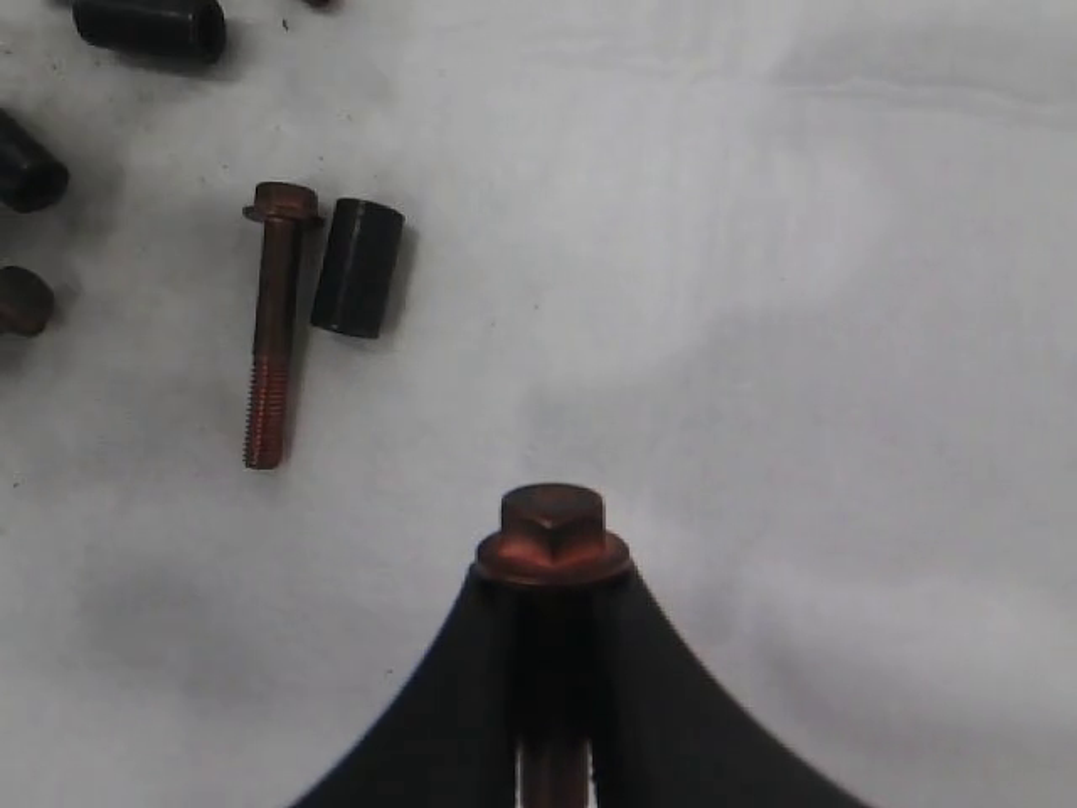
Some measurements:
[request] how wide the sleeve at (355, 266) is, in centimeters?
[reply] 1.6 centimeters wide.
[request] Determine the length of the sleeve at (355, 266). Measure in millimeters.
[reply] Somewhere around 32 millimeters.
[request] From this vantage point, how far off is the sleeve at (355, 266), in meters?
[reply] 0.198 meters from the camera.
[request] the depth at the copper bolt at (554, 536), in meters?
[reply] It's 0.095 meters away.
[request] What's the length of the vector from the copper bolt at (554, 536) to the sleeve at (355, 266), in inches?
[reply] Estimated: 4.8 inches.
